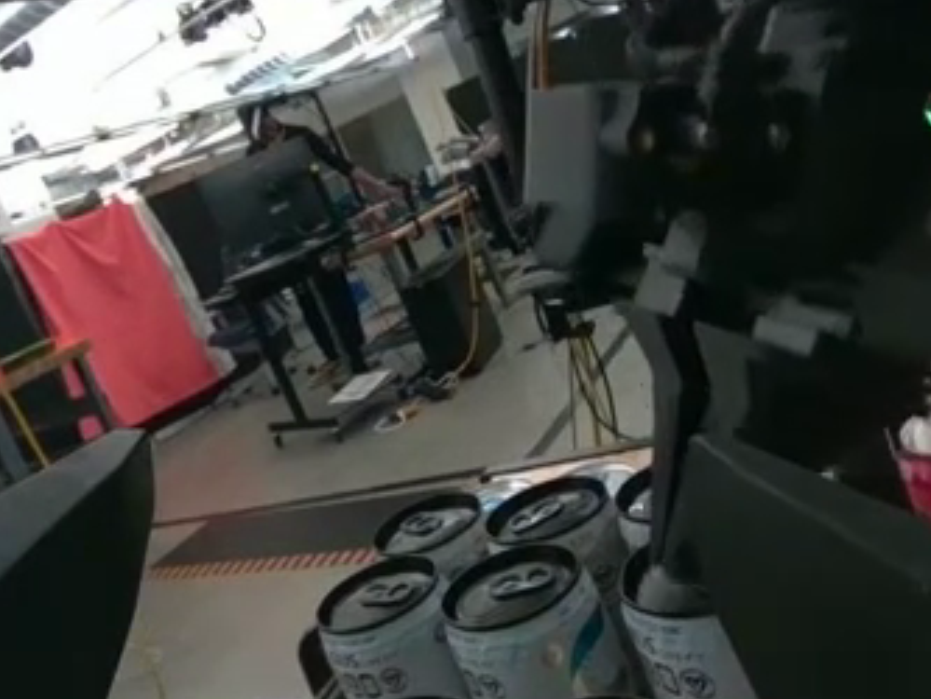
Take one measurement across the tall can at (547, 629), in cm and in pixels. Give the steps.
Physical size ≈ 5.4 cm
Edge pixels: (458, 666), (603, 606)
Size in pixels = sqrt((603 - 458)^2 + (666 - 606)^2) = 157 px
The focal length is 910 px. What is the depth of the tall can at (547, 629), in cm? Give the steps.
Depth = focal length * physical size / size in pixels = 910 * 5.4 / 157 = 31.3 cm
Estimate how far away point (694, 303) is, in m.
0.26
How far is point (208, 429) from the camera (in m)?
5.66
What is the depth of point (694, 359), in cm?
25.8
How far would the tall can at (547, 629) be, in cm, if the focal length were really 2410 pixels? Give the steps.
Depth = focal length * physical size / size in pixels = 2410 * 5.4 / 157 = 82.9 cm
